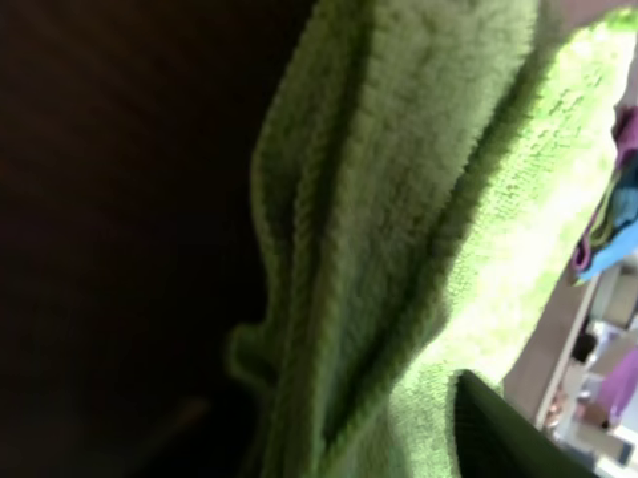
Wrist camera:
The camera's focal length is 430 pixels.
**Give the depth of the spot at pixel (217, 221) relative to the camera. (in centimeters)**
roughly 7.6 cm

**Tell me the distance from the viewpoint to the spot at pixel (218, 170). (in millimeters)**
roughly 73 mm

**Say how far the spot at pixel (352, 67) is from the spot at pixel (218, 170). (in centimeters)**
roughly 2.8 cm

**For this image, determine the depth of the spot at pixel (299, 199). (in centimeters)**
roughly 7.2 cm

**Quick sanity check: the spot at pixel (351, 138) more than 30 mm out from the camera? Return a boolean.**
true

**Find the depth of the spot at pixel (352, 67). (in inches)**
roughly 2.8 in

